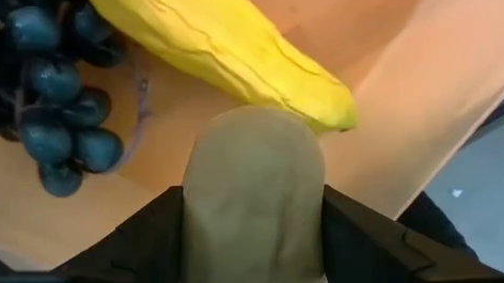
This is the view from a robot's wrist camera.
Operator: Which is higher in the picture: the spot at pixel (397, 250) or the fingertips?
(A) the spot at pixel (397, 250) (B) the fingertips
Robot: (B)
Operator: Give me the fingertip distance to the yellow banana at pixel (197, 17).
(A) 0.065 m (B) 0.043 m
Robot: (A)
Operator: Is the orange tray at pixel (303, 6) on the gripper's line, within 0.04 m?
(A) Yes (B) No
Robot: (B)
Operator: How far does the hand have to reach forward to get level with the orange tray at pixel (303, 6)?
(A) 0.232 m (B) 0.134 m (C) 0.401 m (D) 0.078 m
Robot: (D)
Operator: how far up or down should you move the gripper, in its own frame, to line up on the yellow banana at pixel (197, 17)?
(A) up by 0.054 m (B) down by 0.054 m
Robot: (A)
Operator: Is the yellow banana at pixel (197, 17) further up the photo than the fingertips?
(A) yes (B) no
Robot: (A)
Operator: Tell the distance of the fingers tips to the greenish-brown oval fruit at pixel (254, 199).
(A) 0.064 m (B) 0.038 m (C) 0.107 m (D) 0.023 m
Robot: (D)
